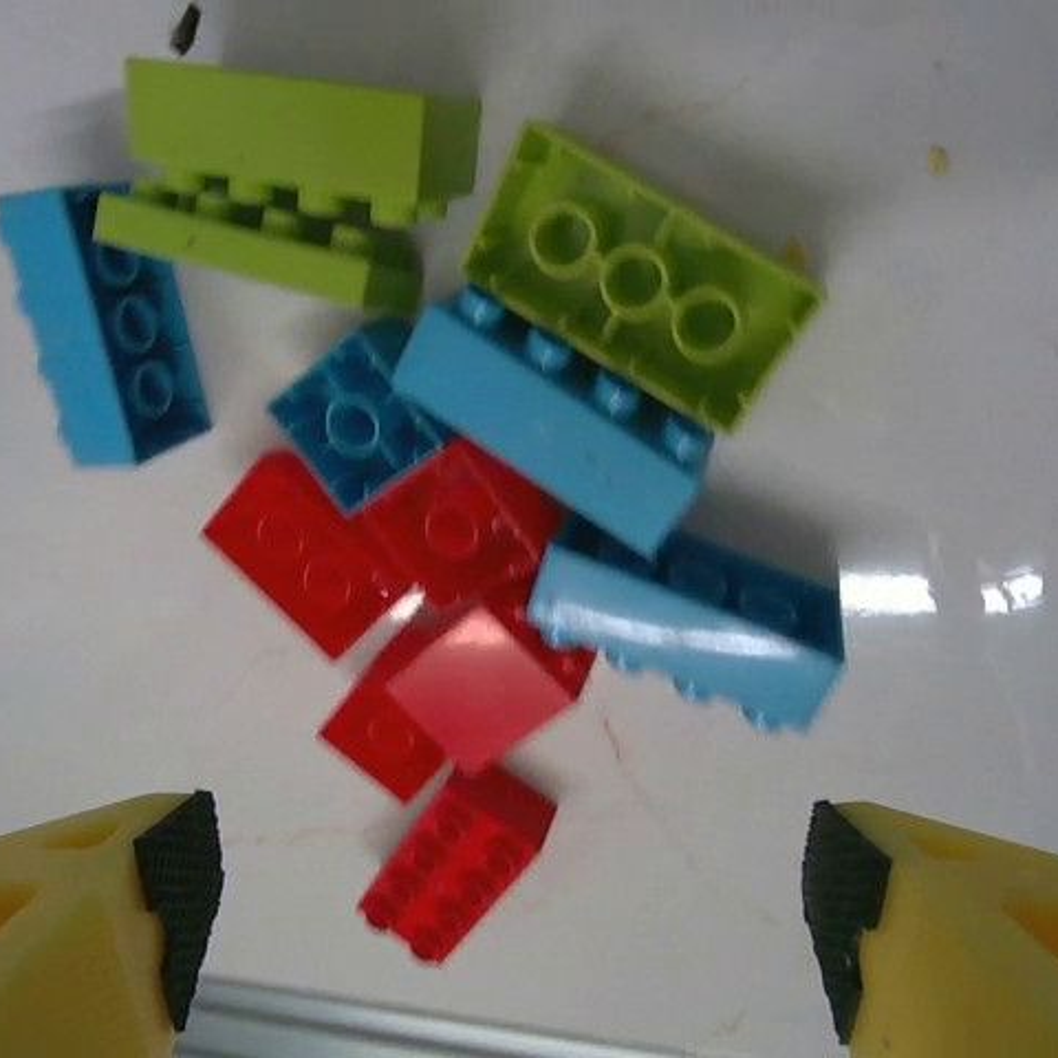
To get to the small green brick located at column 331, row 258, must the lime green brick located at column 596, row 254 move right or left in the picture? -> left
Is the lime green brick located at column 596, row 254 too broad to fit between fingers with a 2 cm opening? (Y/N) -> Y
